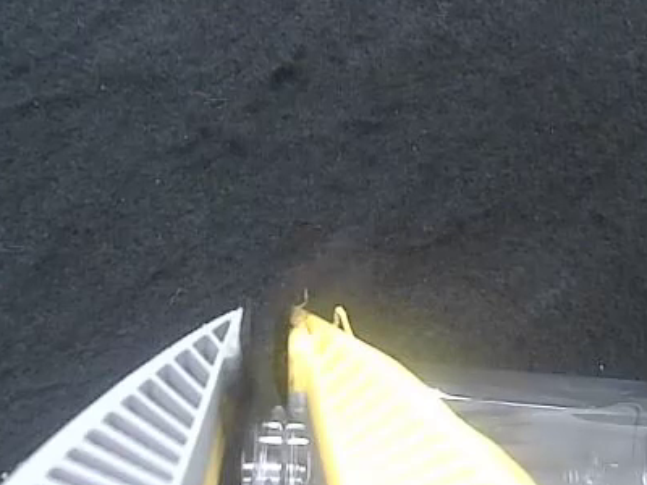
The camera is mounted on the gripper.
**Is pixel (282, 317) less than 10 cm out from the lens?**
no

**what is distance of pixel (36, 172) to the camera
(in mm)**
I'd estimate 178 mm.

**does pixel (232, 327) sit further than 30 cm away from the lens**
no

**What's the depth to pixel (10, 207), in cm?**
Close to 17.4 cm.

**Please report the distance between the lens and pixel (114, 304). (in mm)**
About 171 mm.

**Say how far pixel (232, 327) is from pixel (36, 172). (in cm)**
They're about 7.7 cm apart.

